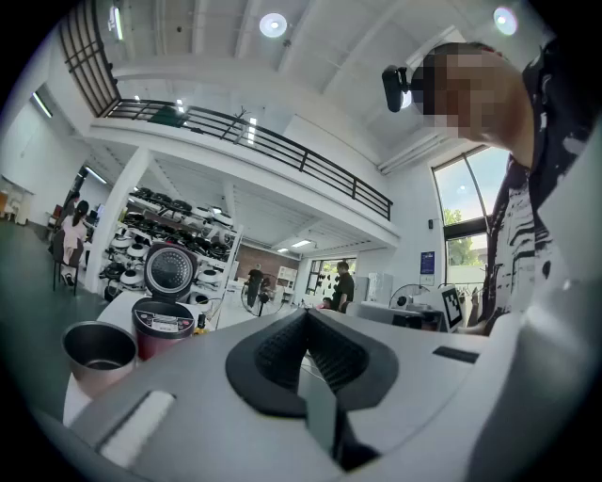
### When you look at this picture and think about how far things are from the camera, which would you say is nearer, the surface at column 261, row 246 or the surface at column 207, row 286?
The surface at column 207, row 286

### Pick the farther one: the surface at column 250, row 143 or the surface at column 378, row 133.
The surface at column 378, row 133

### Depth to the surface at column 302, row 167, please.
Approx. 2.57m

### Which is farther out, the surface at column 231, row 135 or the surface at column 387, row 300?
The surface at column 387, row 300

